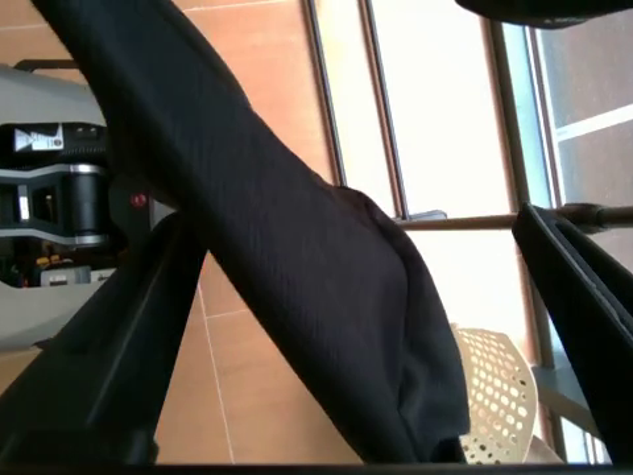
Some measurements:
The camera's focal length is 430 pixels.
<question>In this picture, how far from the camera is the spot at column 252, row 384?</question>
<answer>~45.9 in</answer>
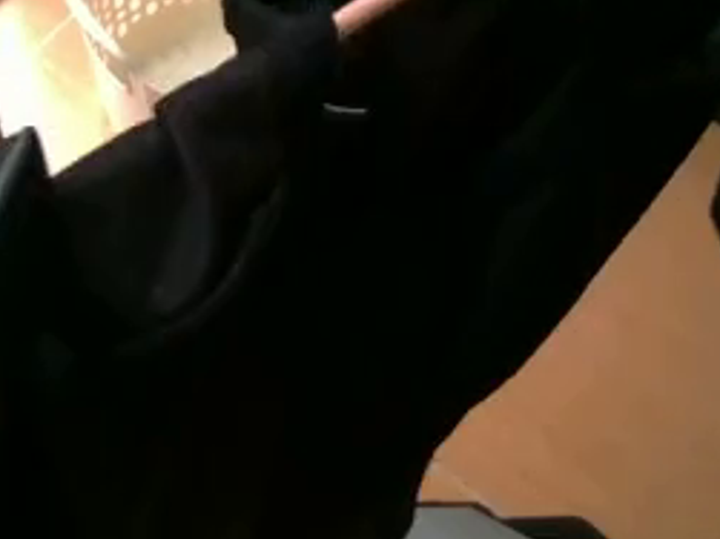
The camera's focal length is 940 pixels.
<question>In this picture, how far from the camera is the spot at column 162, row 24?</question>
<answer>~52.6 in</answer>
